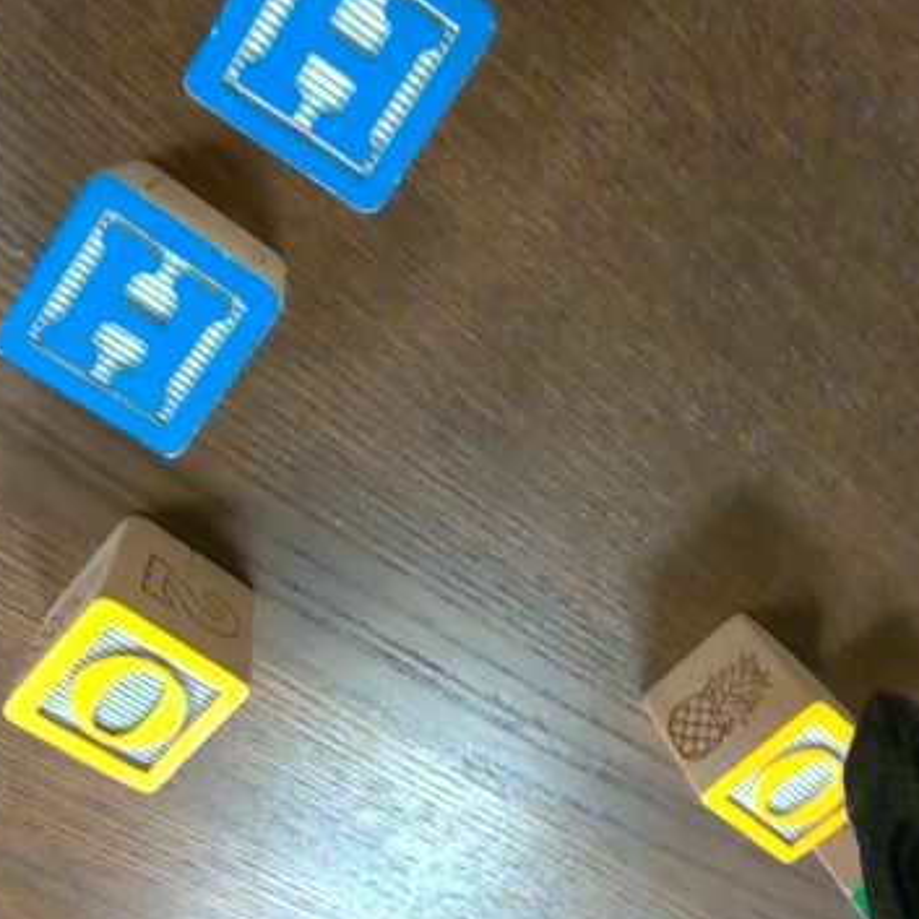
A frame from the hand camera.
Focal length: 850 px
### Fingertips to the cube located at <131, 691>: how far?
about 2.4 inches

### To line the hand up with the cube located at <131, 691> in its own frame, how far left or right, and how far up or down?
1.6 inches left; 0.9 inches down

